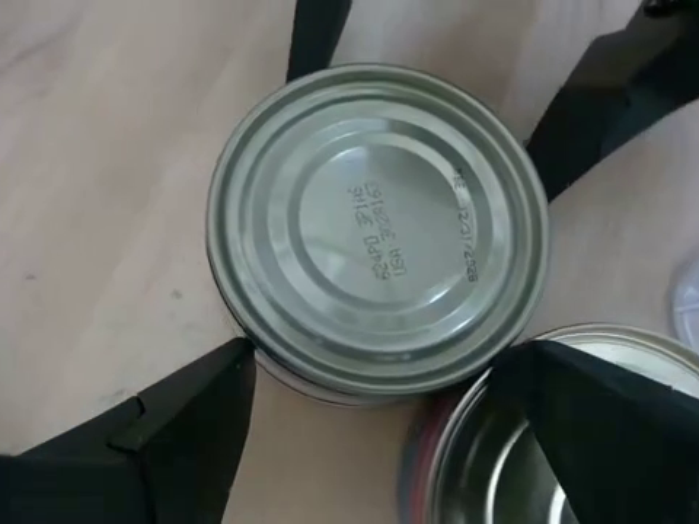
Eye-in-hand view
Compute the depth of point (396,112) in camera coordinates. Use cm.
It's 10.0 cm away.
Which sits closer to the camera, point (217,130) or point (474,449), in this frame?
Closer: point (474,449)
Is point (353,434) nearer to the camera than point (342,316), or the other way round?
Point (342,316).
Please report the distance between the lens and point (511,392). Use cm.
It's 10.6 cm away.
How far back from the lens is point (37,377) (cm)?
Its depth is about 11.9 cm.
